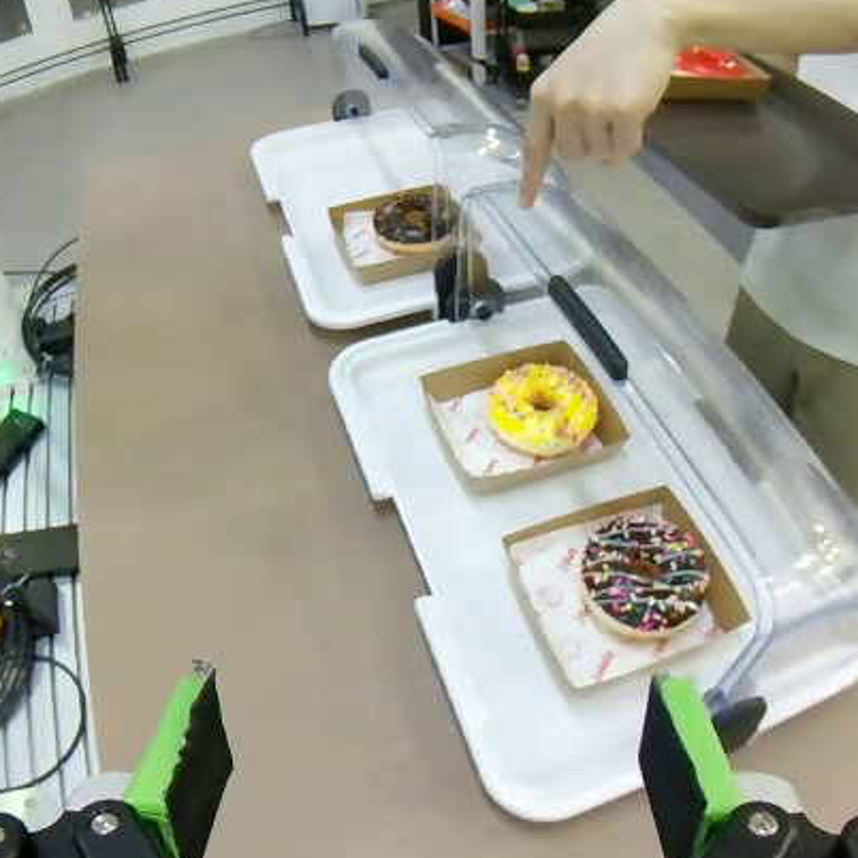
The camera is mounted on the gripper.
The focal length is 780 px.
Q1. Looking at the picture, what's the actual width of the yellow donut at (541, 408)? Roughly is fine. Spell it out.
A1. nine centimetres

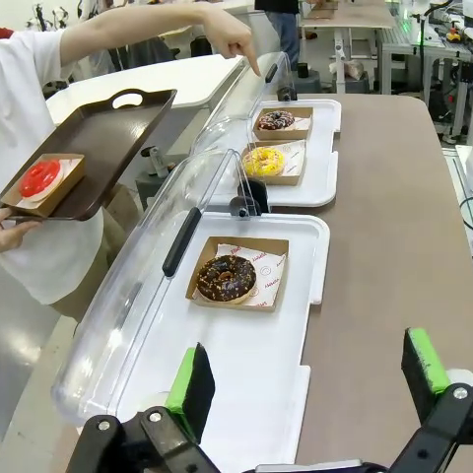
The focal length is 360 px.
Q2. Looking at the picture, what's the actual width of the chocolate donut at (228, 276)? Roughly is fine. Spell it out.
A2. nine centimetres

